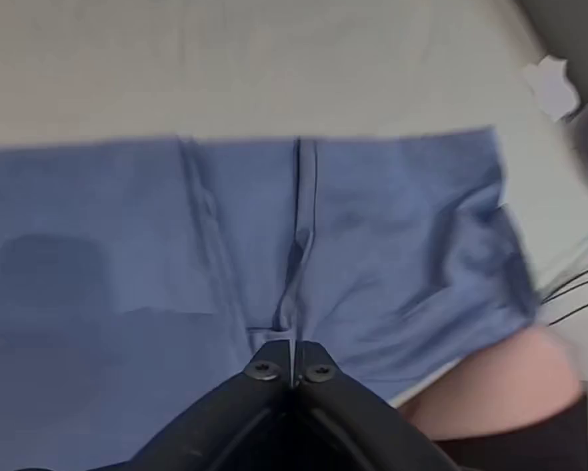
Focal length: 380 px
Input: Which object has the greater depth, pixel [447, 83] or pixel [209, 177]?
Output: Pixel [447, 83].
Input: From pixel [447, 83], how far is pixel [236, 411]?
Output: 410 mm.
Input: What's the extra depth of pixel [414, 167] beyond pixel [63, 122]?
Output: 123 mm.
Input: Estimate the camera's range to pixel [236, 411].
Output: 79 mm.
Input: Please determine how far apart pixel [209, 177] and pixel [551, 257] are.
Output: 423 mm.
Input: Guess how far pixel [551, 257] is from the lens.
Output: 406 mm.
Input: Give the depth of pixel [137, 56] relative to the camera.
Output: 204 mm.
Input: Could you tell me how far apart pixel [414, 167] and pixel [63, 122] really are?
Output: 254 mm.
